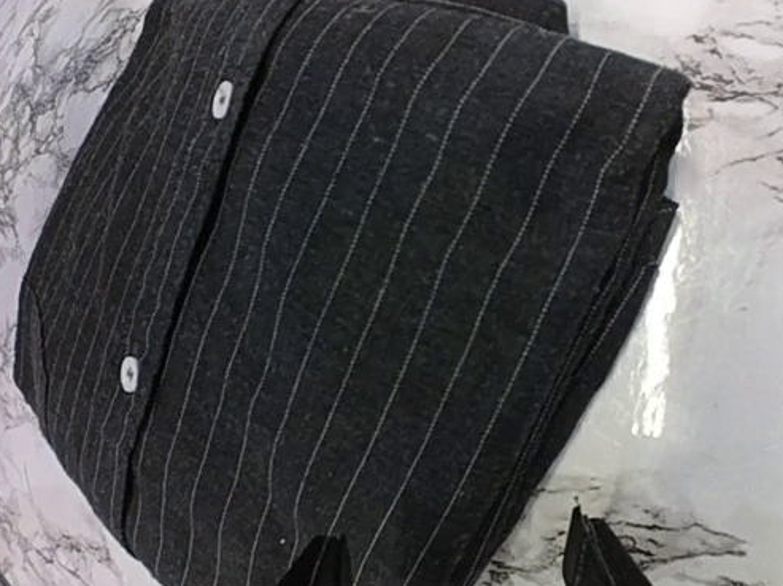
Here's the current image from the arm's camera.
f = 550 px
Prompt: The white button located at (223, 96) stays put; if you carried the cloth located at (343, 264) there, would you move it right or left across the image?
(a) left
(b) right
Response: a

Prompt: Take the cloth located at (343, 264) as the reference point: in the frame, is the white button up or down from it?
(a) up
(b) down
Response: a

